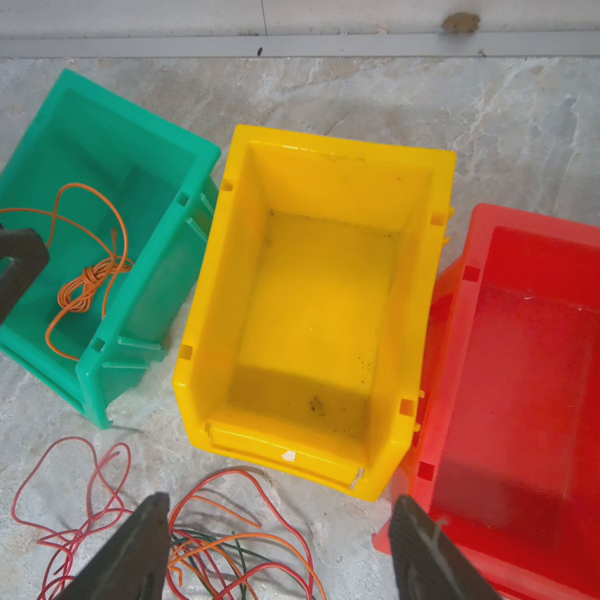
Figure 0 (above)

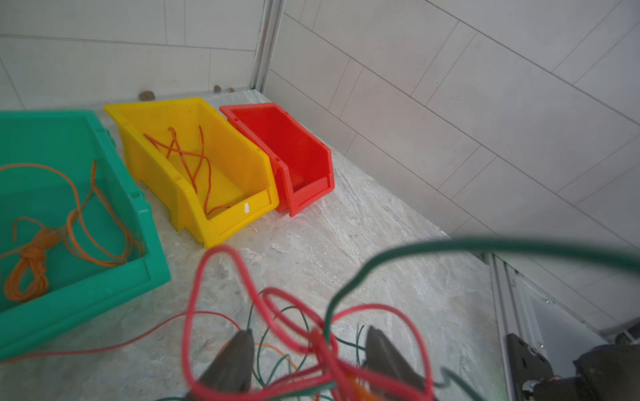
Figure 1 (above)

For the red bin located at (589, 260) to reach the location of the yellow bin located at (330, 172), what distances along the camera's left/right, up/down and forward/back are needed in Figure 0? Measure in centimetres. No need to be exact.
left by 13, then up by 5, then forward by 3
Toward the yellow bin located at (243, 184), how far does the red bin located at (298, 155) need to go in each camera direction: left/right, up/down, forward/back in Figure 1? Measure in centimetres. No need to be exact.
left by 8, then down by 6, then back by 7
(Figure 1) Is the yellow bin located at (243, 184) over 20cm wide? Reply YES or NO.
NO.
